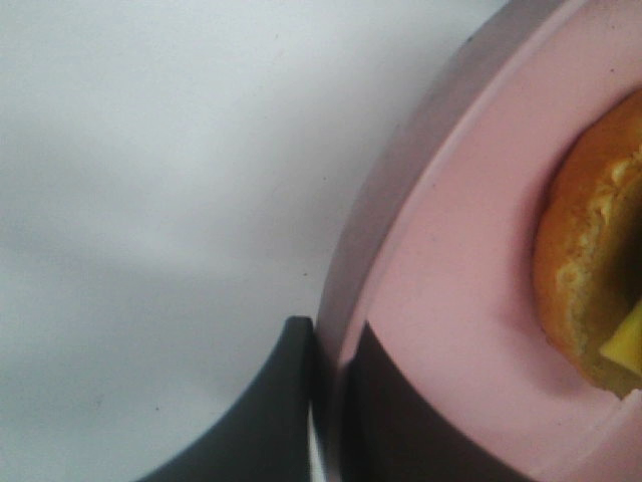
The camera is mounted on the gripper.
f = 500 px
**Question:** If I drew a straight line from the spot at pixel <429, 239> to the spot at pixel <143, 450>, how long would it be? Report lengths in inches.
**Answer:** approximately 6.5 in

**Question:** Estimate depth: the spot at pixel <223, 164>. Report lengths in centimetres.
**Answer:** approximately 18.8 cm

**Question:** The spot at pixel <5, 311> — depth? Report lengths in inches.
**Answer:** approximately 6.7 in

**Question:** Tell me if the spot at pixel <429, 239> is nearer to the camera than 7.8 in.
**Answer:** yes

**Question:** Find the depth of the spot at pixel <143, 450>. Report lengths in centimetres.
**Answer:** approximately 21.6 cm

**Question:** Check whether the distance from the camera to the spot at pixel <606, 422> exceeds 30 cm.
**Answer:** no

